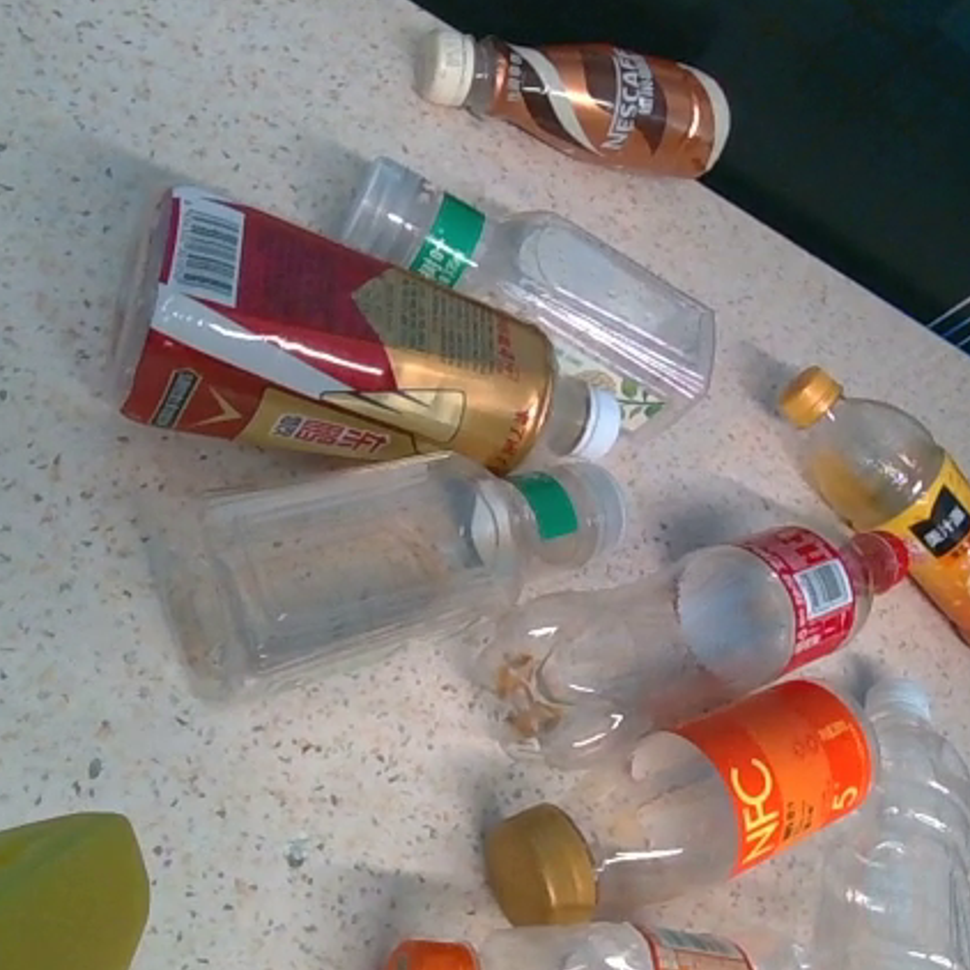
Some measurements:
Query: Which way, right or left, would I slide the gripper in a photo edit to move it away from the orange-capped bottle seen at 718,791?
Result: left
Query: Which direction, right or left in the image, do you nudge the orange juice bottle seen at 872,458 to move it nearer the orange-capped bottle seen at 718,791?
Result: left
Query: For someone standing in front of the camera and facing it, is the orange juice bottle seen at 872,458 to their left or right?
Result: left
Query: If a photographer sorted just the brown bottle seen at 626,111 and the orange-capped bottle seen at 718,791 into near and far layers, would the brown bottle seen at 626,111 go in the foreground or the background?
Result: the background
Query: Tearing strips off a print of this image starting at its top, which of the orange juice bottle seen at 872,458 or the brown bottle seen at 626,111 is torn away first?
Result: the brown bottle
